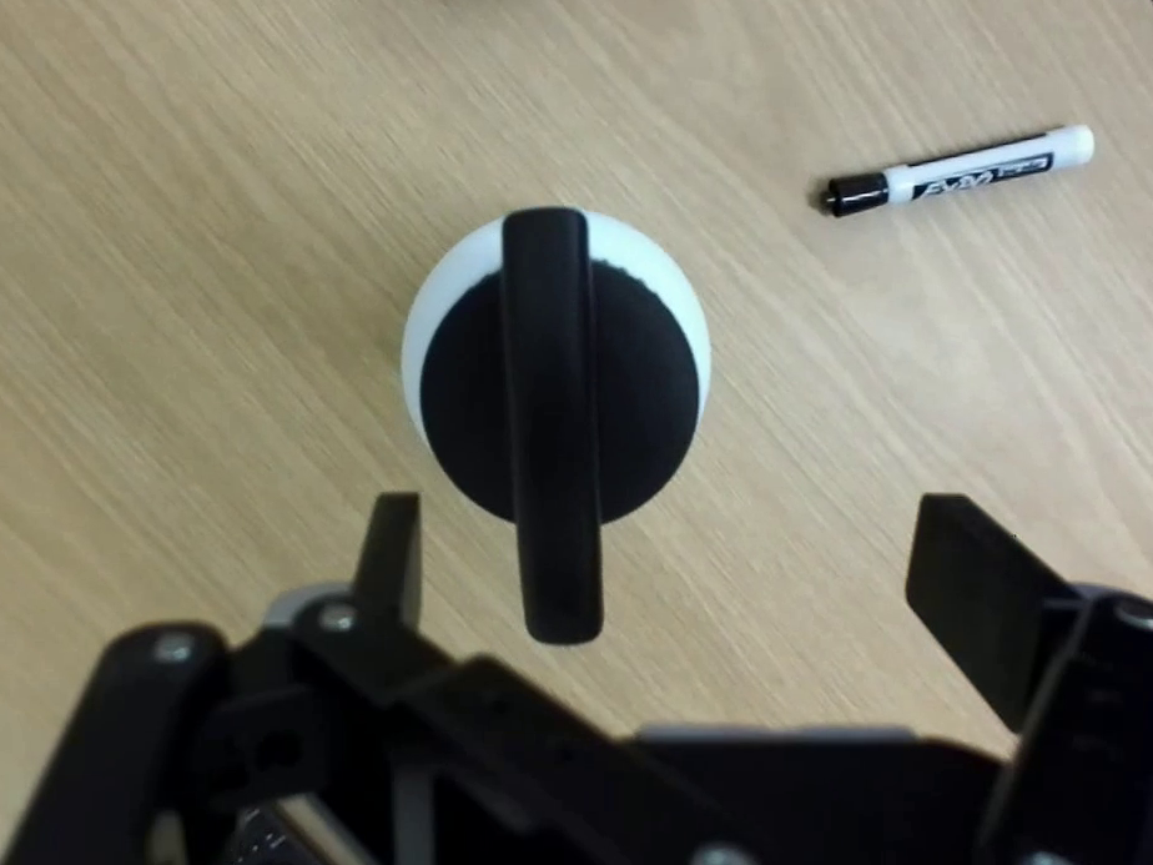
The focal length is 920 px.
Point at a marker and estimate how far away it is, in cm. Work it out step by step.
Position in the image: (1058, 149)
Edges: (823, 200), (1094, 141)
Apparent size = sqrt((1094 - 823)^2 + (200 - 141)^2) = 277 px
Actual size: about 12.1 cm
Depth = focal length * actual size / apparent size = 920 * 12.1 / 277 = 40.2 cm
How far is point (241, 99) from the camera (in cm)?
43.5
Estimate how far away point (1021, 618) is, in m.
0.127
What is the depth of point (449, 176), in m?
0.440
